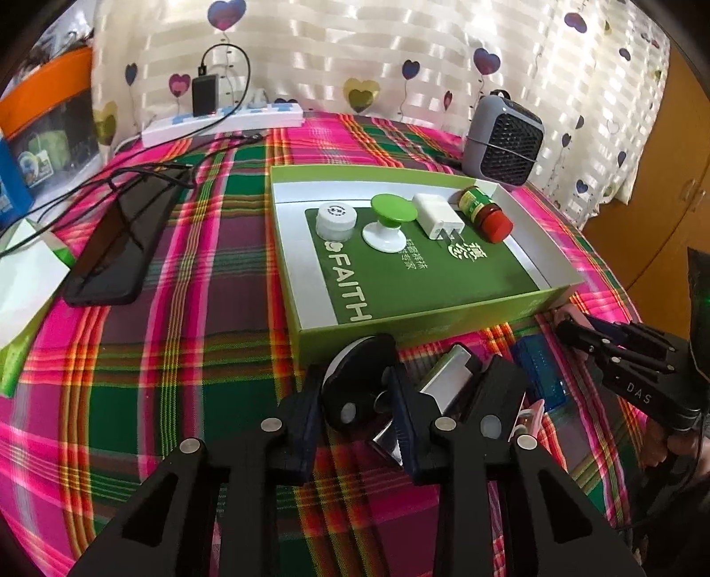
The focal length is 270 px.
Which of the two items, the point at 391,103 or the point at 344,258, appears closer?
the point at 344,258

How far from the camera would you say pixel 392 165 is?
0.29m

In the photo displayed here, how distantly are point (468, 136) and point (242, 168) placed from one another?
11.03 inches

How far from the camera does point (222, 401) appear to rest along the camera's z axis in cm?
11.1

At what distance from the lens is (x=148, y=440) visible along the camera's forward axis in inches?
3.51

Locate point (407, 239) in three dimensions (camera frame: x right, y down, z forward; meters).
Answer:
(0.041, -0.048, 0.205)

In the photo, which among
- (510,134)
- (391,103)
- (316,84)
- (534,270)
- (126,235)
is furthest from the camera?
(391,103)

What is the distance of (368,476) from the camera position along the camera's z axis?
0.10 m

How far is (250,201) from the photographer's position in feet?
0.67

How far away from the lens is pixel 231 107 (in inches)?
12.82

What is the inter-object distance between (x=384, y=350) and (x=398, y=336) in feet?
0.07

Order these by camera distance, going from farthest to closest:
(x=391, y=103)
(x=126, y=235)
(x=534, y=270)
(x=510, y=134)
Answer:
(x=391, y=103)
(x=510, y=134)
(x=534, y=270)
(x=126, y=235)

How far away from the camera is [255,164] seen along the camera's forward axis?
247 millimetres

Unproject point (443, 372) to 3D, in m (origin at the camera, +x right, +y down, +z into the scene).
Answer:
(0.046, 0.036, 0.131)

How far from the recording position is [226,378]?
0.388 ft

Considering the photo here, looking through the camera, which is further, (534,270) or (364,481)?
(534,270)

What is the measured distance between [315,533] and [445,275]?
0.18 meters

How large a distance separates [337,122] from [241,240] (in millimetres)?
342

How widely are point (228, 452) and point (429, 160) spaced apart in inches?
15.70

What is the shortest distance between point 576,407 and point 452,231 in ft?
0.56

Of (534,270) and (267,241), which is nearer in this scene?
(267,241)

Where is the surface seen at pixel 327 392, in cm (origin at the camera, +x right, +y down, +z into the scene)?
(-1.0, 3.4, 9.6)

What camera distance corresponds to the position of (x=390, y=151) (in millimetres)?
334
